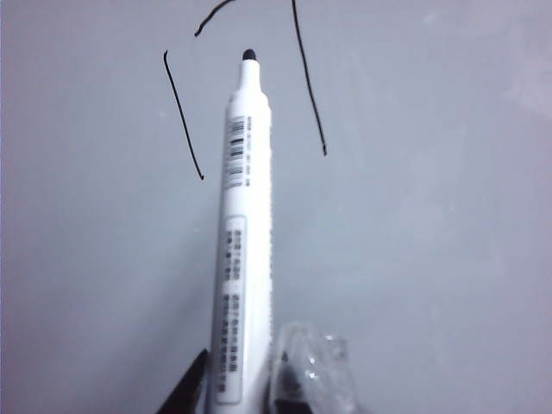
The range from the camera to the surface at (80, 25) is 0.36m.
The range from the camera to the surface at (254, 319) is 0.09m.
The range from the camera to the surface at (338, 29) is 0.34m.
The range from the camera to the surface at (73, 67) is 0.35m.
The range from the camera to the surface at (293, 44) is 0.34m.
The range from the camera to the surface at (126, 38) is 0.35m.
